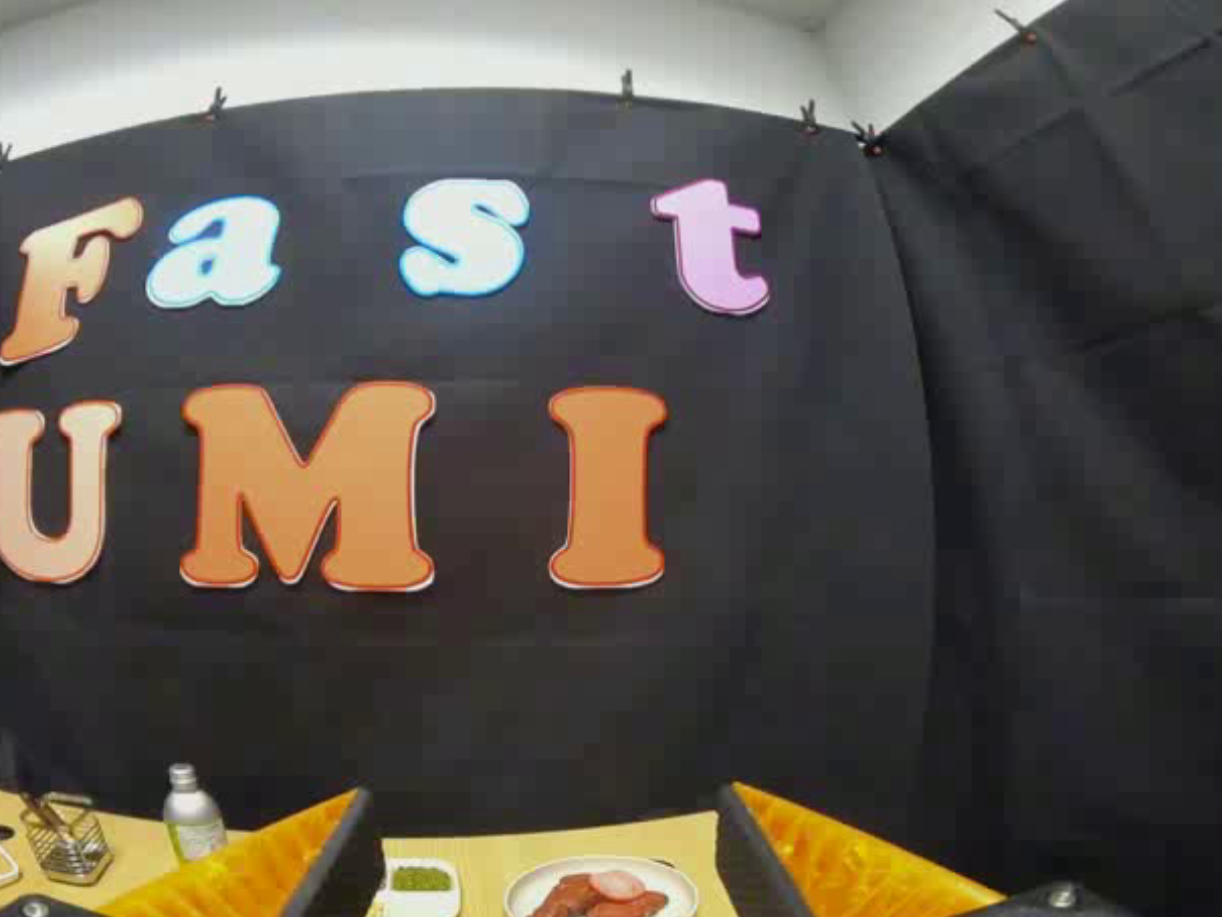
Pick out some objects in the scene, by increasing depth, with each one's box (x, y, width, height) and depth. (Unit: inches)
1. clear glass bottle: [162, 763, 64, 99], 20.7 in
2. blue letter: [145, 196, 136, 113], 33.1 in
3. orange letter: [180, 382, 254, 210], 33.4 in
4. blue letter: [398, 180, 133, 117], 34.7 in
5. orange letter: [547, 386, 122, 204], 35.2 in
6. pink letter: [650, 180, 120, 135], 36.6 in

